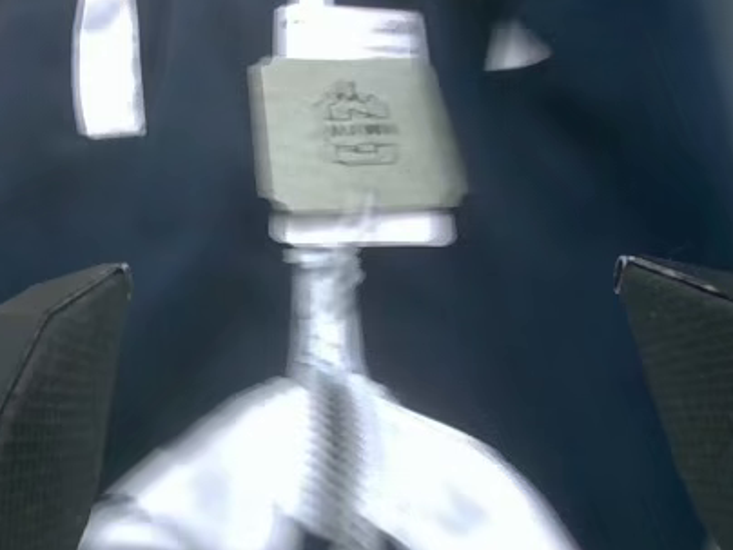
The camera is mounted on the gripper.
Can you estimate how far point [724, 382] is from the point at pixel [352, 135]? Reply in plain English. Roughly 0.165 m in a straight line.
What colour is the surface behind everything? It is a very dark blue, almost black.
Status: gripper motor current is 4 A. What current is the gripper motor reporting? The gripper motor is reporting 4 A.
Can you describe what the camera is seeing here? A pale, squarish piece with a dark printed design sits over a bright white item on a dark bluish surface. Below it are more bright white shapes, with a twisted, cord-like strip running up the middle. Dark gripper fingers show at the left and right edges, and much of the picture is blurry.
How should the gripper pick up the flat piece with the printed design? Gently, by its opposite edges.
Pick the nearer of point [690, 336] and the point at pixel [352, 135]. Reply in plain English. Point [690, 336] is nearer.
